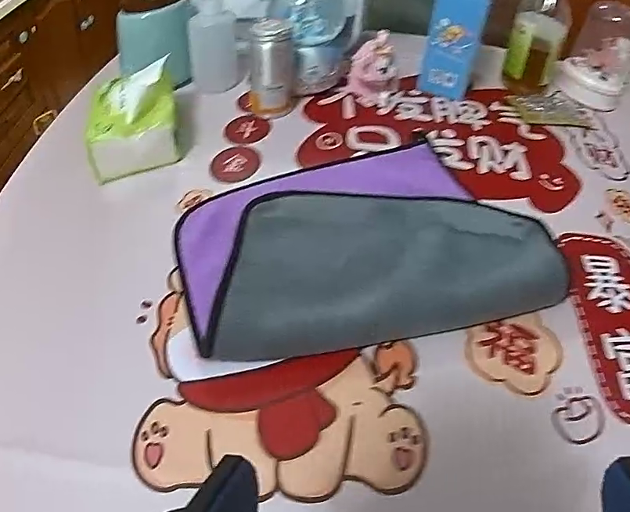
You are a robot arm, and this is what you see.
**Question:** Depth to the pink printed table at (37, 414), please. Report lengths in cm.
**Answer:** Depth: 32.5 cm.

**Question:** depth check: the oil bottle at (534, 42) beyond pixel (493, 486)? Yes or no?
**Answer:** Yes

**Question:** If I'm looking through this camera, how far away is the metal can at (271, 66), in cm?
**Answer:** That's 52.2 cm.

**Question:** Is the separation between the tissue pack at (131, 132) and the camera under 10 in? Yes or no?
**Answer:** No

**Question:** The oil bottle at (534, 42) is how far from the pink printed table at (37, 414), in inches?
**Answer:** Around 27.6 in.

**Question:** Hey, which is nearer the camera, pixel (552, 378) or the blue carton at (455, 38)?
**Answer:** It looks like pixel (552, 378) is nearer.

